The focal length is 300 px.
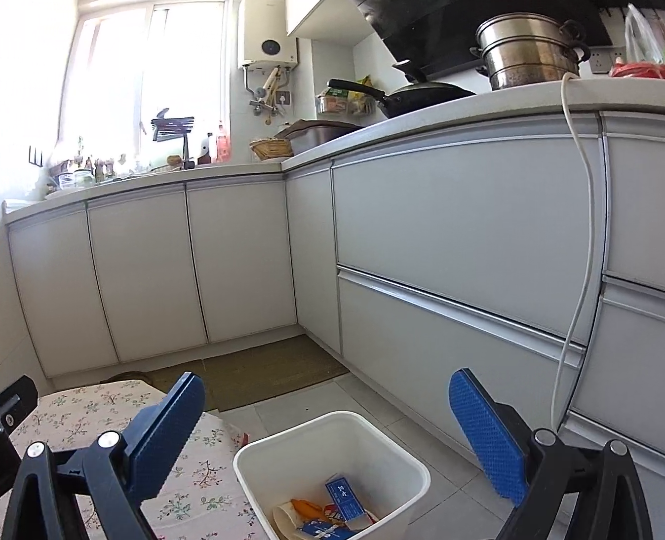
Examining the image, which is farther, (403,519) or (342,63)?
(342,63)

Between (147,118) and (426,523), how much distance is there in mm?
2131

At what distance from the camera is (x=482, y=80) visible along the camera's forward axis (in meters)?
0.874

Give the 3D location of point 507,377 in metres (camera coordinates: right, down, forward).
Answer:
(0.312, 0.184, 0.450)

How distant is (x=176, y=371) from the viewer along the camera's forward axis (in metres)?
1.075

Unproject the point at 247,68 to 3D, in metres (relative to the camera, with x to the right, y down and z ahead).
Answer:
(-0.494, -1.203, 1.470)

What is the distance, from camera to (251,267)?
1203 millimetres

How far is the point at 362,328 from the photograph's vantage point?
874 mm

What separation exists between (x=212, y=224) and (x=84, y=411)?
32.46 inches

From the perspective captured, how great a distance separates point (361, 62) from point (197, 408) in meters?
1.875

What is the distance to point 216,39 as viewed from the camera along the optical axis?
1441mm

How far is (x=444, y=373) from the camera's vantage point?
1.955 feet

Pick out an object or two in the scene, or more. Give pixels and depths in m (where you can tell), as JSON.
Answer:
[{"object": "steel pot", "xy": [530, 52]}, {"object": "black pan", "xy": [412, 94], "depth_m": 0.760}, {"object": "paper cup", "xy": [286, 519], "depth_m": 0.408}, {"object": "white trash bin", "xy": [397, 444]}, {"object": "blue carton", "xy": [344, 496], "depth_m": 0.434}, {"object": "white cable", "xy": [590, 247]}]

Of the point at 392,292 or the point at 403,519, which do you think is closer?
the point at 403,519

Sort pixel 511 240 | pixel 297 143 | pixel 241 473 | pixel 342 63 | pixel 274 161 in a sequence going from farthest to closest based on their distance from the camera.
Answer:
pixel 342 63, pixel 274 161, pixel 297 143, pixel 511 240, pixel 241 473

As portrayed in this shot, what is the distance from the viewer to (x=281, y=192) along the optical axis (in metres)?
1.212

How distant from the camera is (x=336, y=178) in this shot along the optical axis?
86.1 cm

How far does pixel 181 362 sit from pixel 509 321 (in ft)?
3.938
